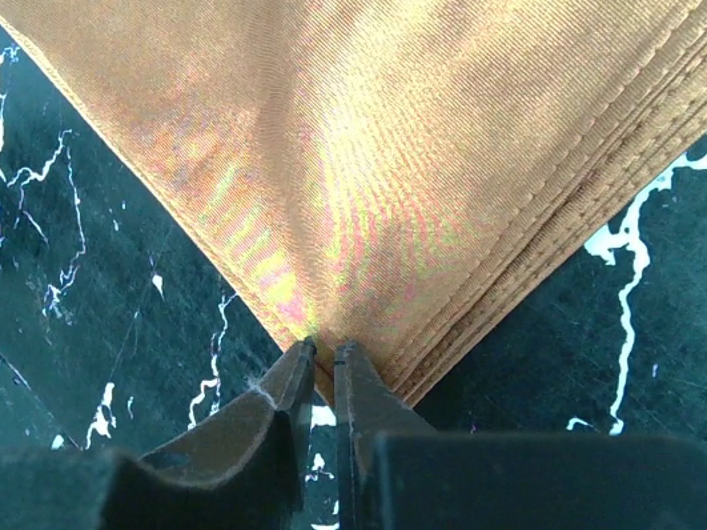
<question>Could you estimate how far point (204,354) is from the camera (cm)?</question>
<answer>18.4 cm.</answer>
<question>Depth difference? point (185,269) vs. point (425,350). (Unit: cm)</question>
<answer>4.5 cm.</answer>
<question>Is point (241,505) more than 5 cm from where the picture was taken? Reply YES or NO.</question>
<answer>YES.</answer>
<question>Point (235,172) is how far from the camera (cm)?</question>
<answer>15.8 cm.</answer>
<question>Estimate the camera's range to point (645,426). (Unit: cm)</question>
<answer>11.9 cm.</answer>
